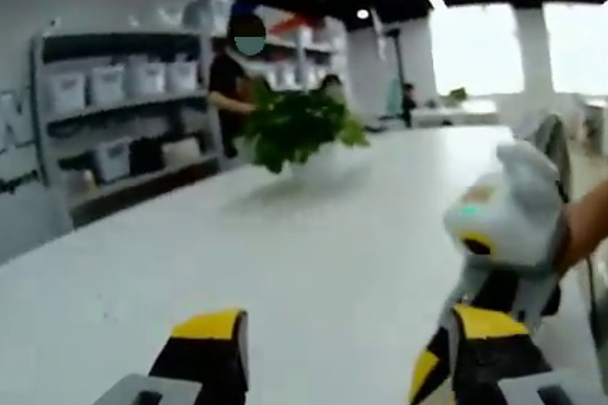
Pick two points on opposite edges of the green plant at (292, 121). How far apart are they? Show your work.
Physical span: about 28.2 cm
Edges: (245, 136), (346, 105)
Span in pixels = sqrt((346 - 245)^2 + (136 - 105)^2) = 106 px
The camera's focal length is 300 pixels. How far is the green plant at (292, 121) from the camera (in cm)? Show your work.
Distance = focal length * physical span / span in pixels = 300 * 28.2 / 106 = 79.8 cm
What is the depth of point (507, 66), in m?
4.19
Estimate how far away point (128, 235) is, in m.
0.63
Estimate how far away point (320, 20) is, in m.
4.16
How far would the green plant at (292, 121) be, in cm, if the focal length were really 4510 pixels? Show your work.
Distance = focal length * physical span / span in pixels = 4510 * 28.2 / 106 = 1199.8 cm
